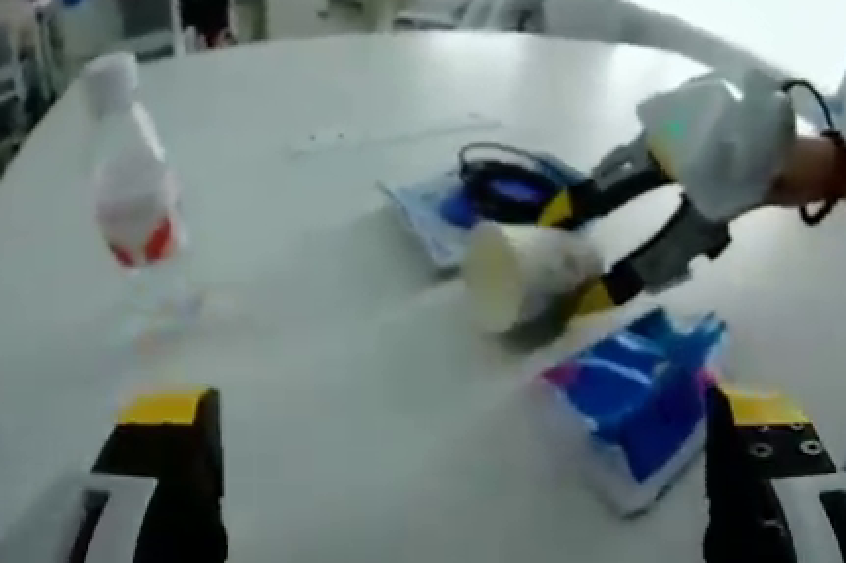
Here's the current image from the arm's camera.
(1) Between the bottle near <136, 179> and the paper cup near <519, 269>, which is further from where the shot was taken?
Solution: paper cup
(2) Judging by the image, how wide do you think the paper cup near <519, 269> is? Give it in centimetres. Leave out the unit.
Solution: 8.0
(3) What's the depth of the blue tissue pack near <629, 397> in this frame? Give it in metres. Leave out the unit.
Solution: 0.212
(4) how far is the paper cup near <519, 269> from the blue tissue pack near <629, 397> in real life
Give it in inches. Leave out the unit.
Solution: 4.0
